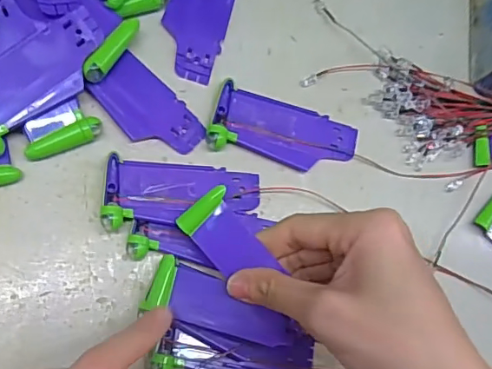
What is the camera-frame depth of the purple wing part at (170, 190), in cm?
28.1
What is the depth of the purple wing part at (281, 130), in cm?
29.5
